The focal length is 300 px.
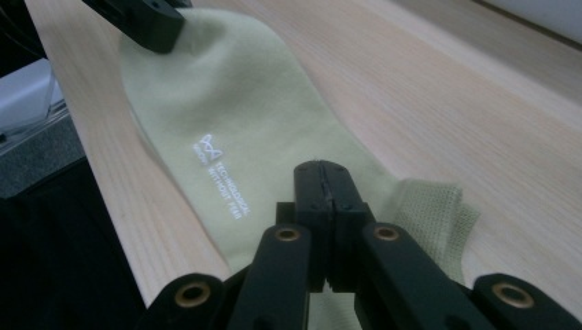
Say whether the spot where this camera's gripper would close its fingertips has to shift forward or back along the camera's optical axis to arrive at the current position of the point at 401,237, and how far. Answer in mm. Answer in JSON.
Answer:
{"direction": "back", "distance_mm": 46}

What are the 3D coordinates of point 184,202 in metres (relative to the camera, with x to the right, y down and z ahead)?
(-0.051, 0.018, 0.143)

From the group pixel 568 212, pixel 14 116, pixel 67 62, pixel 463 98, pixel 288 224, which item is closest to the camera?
pixel 288 224

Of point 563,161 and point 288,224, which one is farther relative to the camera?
point 563,161

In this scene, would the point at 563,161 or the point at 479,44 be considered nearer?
the point at 563,161

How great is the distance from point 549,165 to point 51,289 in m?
0.318

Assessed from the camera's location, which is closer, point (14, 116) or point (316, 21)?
point (316, 21)

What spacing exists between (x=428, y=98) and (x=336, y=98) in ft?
0.152

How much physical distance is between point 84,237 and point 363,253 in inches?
10.59

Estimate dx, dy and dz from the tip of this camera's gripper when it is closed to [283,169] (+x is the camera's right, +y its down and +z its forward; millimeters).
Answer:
(-12, -4, 20)

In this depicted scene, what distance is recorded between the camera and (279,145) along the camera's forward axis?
141mm

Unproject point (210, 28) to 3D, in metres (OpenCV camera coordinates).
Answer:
(-0.037, -0.063, 0.138)

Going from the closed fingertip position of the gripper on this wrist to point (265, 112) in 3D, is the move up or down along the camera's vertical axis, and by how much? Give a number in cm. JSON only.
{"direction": "up", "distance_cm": 3.3}

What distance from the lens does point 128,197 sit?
14.9cm

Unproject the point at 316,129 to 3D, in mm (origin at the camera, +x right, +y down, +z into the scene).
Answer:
(12, -17, 142)

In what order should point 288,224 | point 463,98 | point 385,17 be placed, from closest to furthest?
point 288,224, point 463,98, point 385,17

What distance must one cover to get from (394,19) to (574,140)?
112 mm

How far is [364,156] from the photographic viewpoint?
139 mm

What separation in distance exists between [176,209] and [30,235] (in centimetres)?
19.5

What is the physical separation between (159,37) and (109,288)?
0.646ft

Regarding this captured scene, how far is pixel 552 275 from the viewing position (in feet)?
0.349

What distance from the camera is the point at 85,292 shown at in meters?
0.223

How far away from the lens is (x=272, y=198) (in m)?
0.124

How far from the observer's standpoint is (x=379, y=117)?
0.150m

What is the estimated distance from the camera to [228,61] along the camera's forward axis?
14.6 cm

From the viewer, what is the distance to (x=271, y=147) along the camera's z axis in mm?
141

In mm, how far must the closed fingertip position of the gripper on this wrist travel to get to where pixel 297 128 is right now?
40
